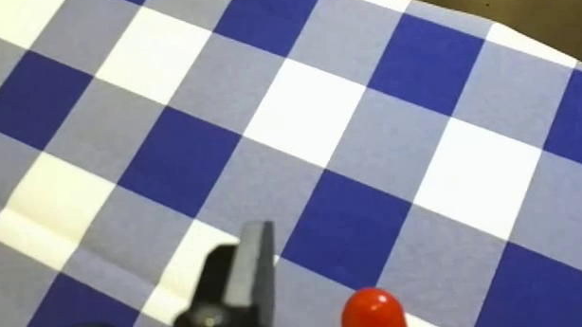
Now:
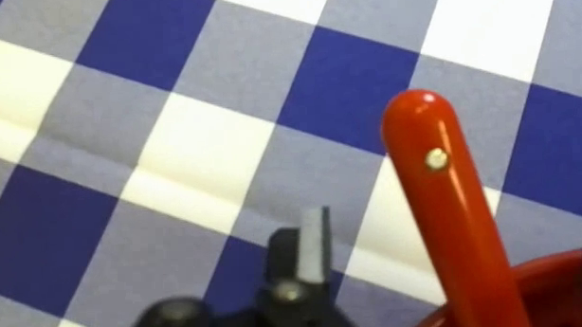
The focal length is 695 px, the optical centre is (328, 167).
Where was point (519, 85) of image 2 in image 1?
[497, 242]
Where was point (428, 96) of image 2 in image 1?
[382, 296]
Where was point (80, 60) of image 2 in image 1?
[121, 182]
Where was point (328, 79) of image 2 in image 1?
[330, 219]
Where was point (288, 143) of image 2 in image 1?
[289, 276]
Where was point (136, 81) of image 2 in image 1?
[167, 206]
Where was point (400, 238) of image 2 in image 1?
out of view
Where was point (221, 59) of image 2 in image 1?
[240, 192]
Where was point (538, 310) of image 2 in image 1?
out of view
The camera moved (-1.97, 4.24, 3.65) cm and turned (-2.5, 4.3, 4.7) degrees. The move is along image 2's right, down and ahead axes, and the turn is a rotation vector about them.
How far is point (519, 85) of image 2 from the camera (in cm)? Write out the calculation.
Match in image 1: (497, 242)
Lens distortion: small
Without the rotation = (497, 242) rotated by (2.5, -4.3, -4.7) degrees = (446, 199)
Parallax in y = 199 − 85 = 114 px
Pixels from centre = 199 − 167 = 32 px
Depth = (focal length × move down − pixels from centre × move ahead) / parallax = (695 × 4.24 − 32 × 3.65) / 114 = (2946.8 − 116.8) / 114 = 2830 / 114 = 24.8 cm
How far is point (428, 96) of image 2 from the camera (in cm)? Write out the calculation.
Match in image 1: (382, 296)
Lens distortion: small
Without the rotation = (382, 296) rotated by (2.5, -4.3, -4.7) degrees = (339, 262)
Parallax in y = 262 − 96 = 166 px
Pixels from centre = 262 − 167 = 95 px
Depth = (focal length × move down − pixels from centre × move ahead) / parallax = (695 × 4.24 − 95 × 3.65) / 166 = (2946.8 − 346.75) / 166 = 2600.05 / 166 = 15.7 cm
